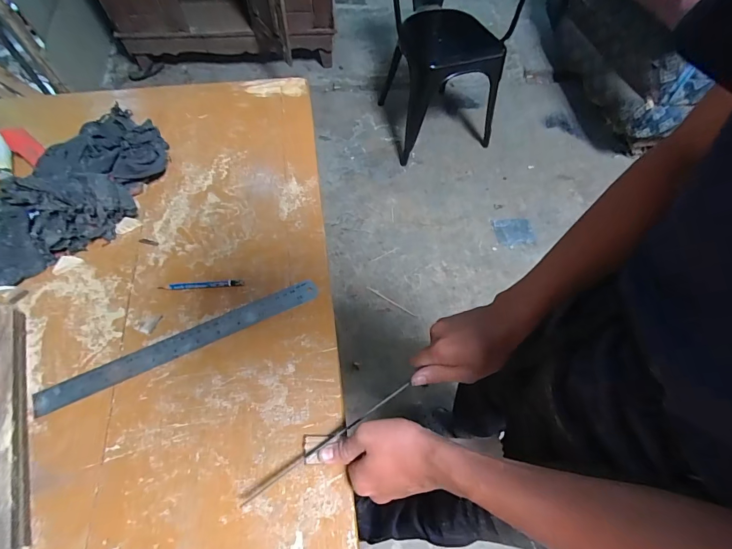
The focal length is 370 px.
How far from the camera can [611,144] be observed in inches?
68.92

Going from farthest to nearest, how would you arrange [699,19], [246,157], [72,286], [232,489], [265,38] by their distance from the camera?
[265,38] > [246,157] > [72,286] > [232,489] > [699,19]

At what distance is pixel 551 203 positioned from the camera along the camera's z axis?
1569 millimetres

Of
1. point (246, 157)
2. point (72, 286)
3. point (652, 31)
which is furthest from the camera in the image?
point (652, 31)

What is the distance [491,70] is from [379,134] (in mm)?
559

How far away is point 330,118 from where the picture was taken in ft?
5.700

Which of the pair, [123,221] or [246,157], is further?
[246,157]

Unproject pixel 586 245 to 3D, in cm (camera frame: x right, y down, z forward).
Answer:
(22.9, -3.0, 38.7)

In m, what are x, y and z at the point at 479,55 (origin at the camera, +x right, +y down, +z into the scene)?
(0.412, -0.796, 1.349)

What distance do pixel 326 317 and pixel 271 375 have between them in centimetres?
9.4

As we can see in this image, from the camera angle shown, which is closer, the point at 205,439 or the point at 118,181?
the point at 205,439

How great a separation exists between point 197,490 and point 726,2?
21.99 inches

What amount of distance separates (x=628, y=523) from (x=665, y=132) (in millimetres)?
1739

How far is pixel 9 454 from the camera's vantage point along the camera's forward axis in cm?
36.1

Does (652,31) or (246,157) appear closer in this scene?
(246,157)

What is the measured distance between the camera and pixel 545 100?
6.182 ft

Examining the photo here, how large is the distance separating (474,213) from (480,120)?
546mm

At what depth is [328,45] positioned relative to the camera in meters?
1.796

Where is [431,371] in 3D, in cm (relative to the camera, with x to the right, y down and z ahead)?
(7.2, 10.6, 40.9)

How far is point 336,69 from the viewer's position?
1.894m

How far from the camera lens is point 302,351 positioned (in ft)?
1.447

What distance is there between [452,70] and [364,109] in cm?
54.9

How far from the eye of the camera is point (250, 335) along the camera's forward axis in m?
0.447
